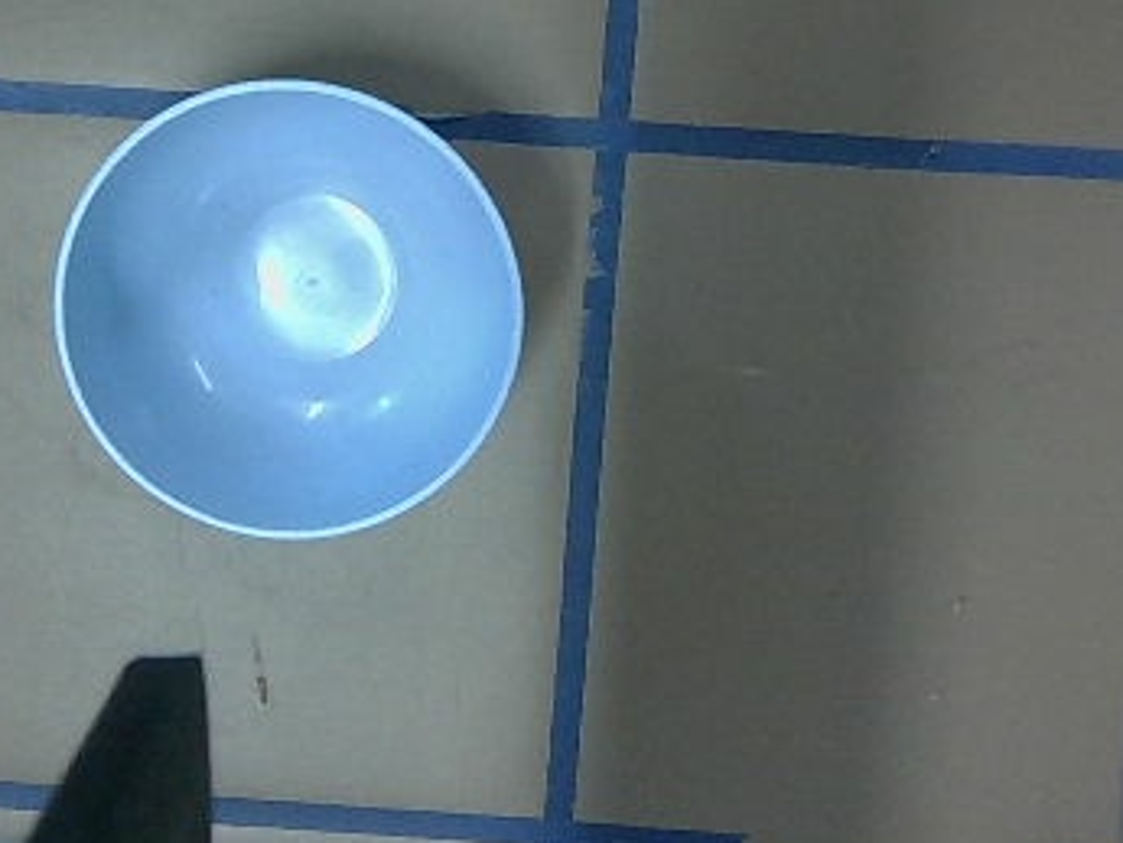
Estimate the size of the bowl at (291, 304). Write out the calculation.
Physical span ≈ 13.5 cm
Opposite edges: (56, 309), (522, 309)
Span in the image = 522 - 56 = 466 px
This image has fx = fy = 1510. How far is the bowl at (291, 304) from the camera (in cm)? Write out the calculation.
Depth = focal length × physical span / span in the image = 1510 × 13.5 / 466 = 43.7 cm
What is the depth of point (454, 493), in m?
0.500
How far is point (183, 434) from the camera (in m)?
0.460
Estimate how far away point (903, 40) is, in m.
0.471
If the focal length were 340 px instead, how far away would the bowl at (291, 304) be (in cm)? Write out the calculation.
Depth = focal length × physical span / span in the image = 340 × 13.5 / 466 = 9.8 cm
